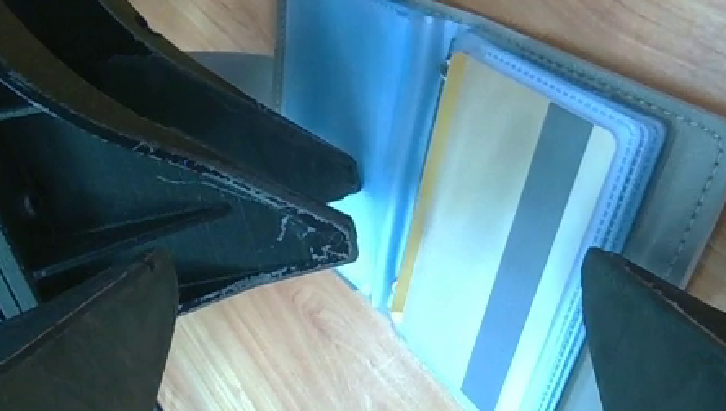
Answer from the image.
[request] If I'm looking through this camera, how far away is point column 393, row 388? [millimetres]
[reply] 244 millimetres
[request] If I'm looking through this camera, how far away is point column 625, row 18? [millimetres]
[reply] 152 millimetres
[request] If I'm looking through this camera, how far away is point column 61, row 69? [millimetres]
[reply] 161 millimetres
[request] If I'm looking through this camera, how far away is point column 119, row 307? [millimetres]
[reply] 118 millimetres
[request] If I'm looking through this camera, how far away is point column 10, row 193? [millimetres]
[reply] 165 millimetres
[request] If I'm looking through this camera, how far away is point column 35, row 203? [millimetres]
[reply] 173 millimetres
